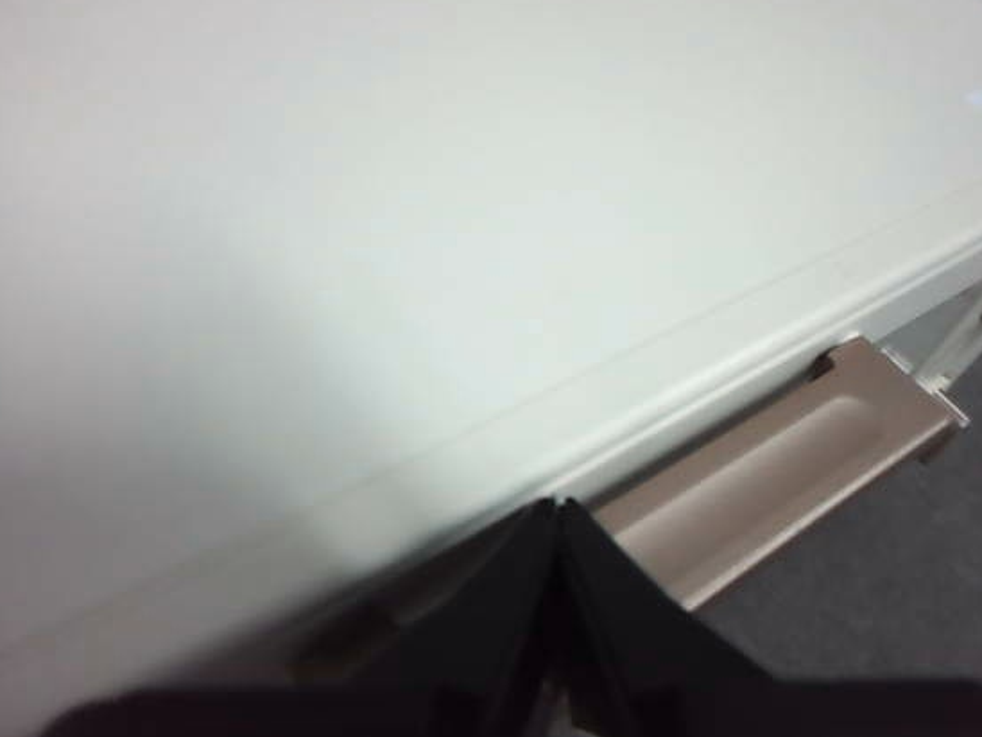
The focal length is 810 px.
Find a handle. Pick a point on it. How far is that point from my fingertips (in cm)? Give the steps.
Where the fingertips would meet: at (563, 559), depth ≈ 12.3 cm
Handle: at (712, 513), depth ≈ 14.7 cm
Ahead = object depth − fingertip depth = 14.7 − 12.3 = 2.4 cm
Right of the fingertips ≈ 2.7 cm
Down from the fingertips ≈ -0.3 cm
Straight-line distance = √(ahead² + right² + down²) = √(2.4² + 2.7² + (-0.3)²) = 3.6 cm
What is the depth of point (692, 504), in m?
0.147
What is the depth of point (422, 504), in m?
0.126
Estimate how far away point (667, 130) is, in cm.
19.5
